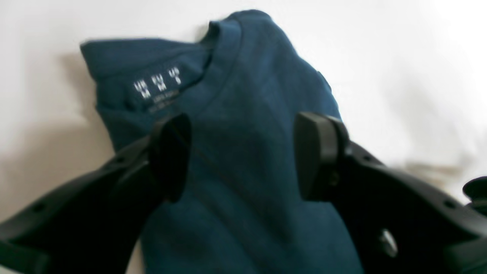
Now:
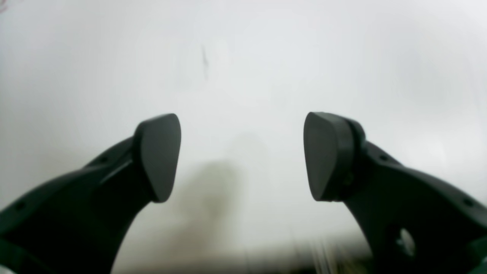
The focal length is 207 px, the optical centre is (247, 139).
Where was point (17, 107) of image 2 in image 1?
out of view
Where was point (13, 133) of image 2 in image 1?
out of view
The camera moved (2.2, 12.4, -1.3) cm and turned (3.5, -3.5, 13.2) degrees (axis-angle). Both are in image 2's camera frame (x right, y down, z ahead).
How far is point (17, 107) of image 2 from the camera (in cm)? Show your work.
Same point in image 1: out of view, so can't triangulate
Depth ≈ 18.2 cm
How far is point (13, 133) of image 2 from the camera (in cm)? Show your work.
Same point in image 1: out of view, so can't triangulate
Depth ≈ 17.4 cm
